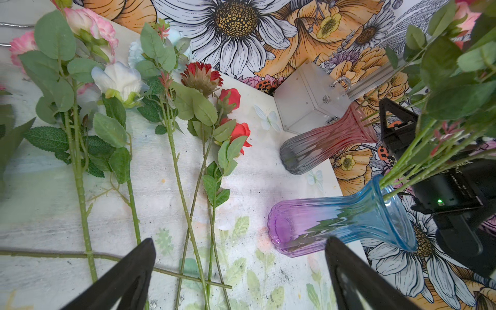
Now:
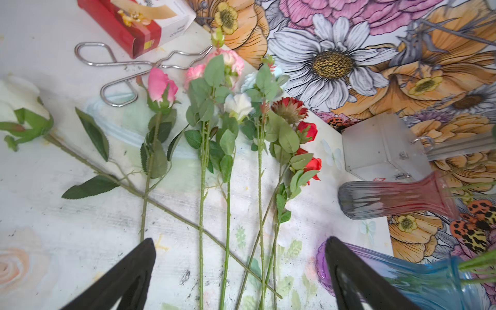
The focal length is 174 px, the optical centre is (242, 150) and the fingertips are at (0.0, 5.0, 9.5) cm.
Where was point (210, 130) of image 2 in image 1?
[81, 122]
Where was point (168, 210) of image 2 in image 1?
[20, 251]
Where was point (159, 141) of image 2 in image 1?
out of view
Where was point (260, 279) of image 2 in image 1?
[199, 280]
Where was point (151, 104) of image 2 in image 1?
out of view
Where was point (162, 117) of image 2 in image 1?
out of view
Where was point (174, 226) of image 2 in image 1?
[40, 270]
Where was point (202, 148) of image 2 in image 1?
[71, 149]
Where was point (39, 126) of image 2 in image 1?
out of view
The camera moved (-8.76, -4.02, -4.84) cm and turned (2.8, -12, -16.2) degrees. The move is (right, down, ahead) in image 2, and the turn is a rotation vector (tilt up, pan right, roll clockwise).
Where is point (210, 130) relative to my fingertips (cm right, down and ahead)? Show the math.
Same point in image 1: (81, 122)
Lens distortion: small
With the camera's turn undone = (81, 122) rotated by (-2.8, 12, 16.2) degrees = (150, 101)
Shift in x = 150 − 210 = -60 px
Pixels from centre = 150 − 242 = -92 px
Depth = (focal length × move right − pixels from centre × move ahead) / shift = (174 × (-8.76) − (-92) × (-4.84)) / (-60) = (-1524.24 − 445.28) / (-60) = -1969.52 / (-60) = 32.8 cm
Right of the camera ≈ -6.0 cm
Down from the camera ≈ -3.4 cm
Offset = (right, down, depth) − fingertips = (-6.0, -3.4, 32.8) − (0.0, 5.0, 9.5) = (-6.0, -8.4, 23.3) cm
Would the fingertips close on that exact spot? no
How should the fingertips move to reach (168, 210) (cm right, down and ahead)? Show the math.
Same point in image 1: (20, 251)
Lens distortion: small
With the camera's turn undone = (20, 251) rotated by (-2.8, 12, 16.2) degrees = (78, 190)
Shift in x = 78 − 168 = -90 px
Pixels from centre = 78 − 242 = -164 px
Depth = (focal length × move right − pixels from centre × move ahead) / shift = (174 × (-8.76) − (-164) × (-4.84)) / (-90) = (-1524.24 − 793.76) / (-90) = -2318 / (-90) = 25.8 cm
Right of the camera ≈ -11.0 cm
Down from the camera ≈ 8.3 cm
Offset = (right, down, depth) − fingertips = (-11.0, 8.3, 25.8) − (0.0, 5.0, 9.5) = (-11.0, 3.3, 16.3) cm
Would the fingertips close on that exact spot? no
